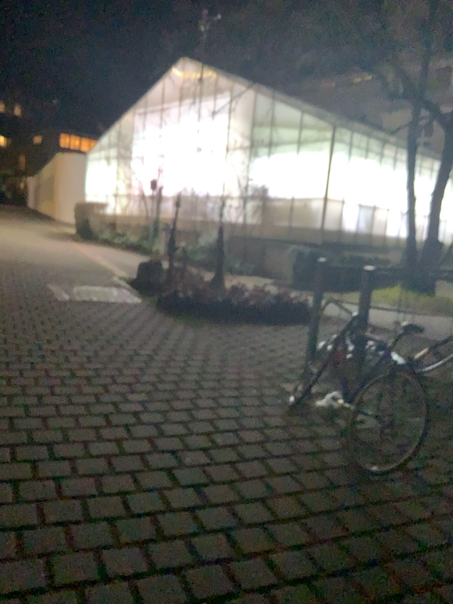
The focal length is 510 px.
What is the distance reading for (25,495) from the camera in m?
2.43

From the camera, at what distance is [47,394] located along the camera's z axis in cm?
369

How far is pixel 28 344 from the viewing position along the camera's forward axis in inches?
188

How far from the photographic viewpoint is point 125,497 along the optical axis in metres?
2.51

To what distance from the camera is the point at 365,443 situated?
138 inches

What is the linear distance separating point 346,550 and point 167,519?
2.76ft

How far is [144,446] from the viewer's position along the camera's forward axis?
308 centimetres

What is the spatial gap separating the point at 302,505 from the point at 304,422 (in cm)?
111

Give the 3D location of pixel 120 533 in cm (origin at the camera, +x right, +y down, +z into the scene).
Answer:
(-46, 105, 225)

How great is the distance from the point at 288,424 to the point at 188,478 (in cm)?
111

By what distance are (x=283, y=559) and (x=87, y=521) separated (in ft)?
2.91

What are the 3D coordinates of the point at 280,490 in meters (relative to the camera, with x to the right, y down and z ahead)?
(0.30, 1.06, 2.78)

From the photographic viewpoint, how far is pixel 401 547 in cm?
241

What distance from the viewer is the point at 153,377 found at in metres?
4.36

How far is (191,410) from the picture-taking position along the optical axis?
374 cm

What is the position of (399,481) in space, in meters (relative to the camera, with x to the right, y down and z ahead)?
(1.04, 1.11, 3.05)
